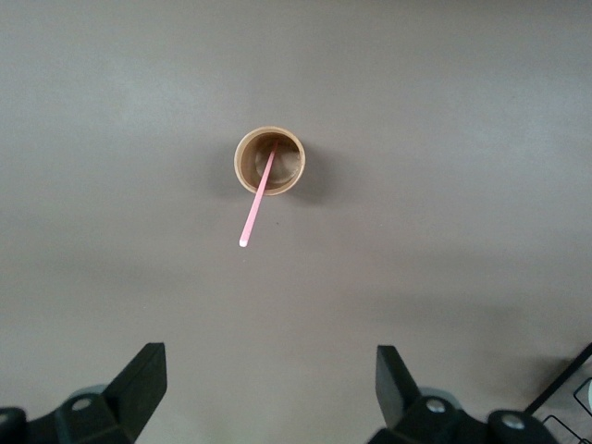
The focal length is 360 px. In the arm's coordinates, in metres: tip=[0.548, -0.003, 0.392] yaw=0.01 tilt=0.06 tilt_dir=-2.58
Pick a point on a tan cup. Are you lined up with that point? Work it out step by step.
Tan cup: pixel (286, 168)
Going straight down, the gripper lands at: (302, 224)
Error right in the picture: about -0.022 m
Error up in the picture: about 0.085 m
Picture right, in the arm's axes = (cos(yaw), sin(yaw)) = (cos(0.01), sin(0.01)) = (1.000, 0.010)
Picture up, in the arm's axes = (-sin(yaw), cos(yaw)) = (-0.010, 1.000)
Move = error right * picture right + error up * picture up = -0.022 * (1.000, 0.010) + 0.085 * (-0.010, 1.000) = (-0.023, 0.085) m
Goal = tip + move = (0.548, -0.003) + (-0.023, 0.085) = (0.525, 0.082) m
Length of the move = sqrt((-0.023)^2 + 0.085^2) = 0.088 m
Lined up (within 0.02 m)? 0.088 >= 0.02, so no
